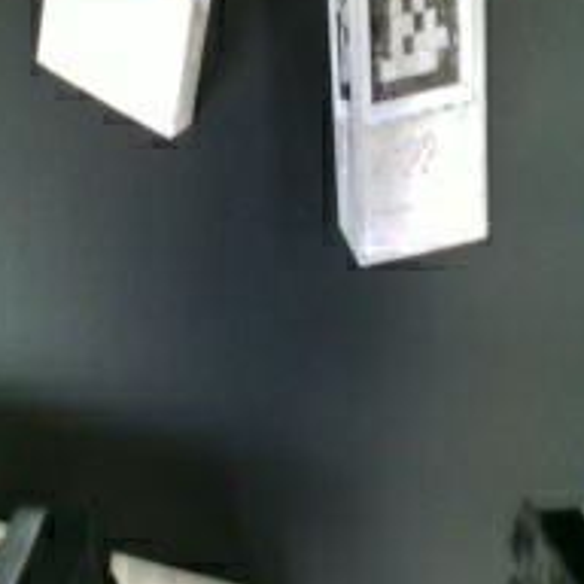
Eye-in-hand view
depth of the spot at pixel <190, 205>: 14 centimeters
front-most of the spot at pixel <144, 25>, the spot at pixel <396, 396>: the spot at pixel <144, 25>
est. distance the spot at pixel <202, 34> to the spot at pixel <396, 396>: 8 centimeters
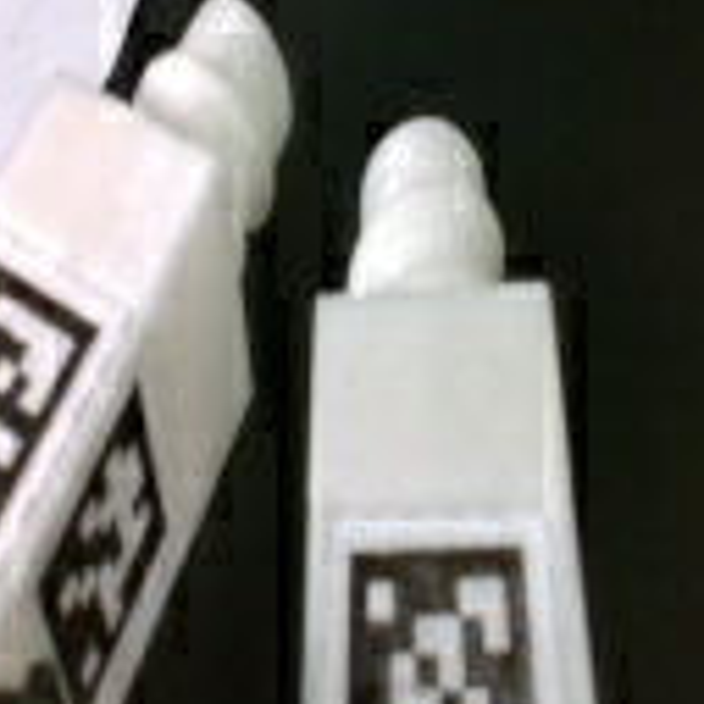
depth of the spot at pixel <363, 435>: 10 centimeters
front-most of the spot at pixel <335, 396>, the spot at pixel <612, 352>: the spot at pixel <335, 396>
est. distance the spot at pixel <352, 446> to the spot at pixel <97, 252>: 4 centimeters
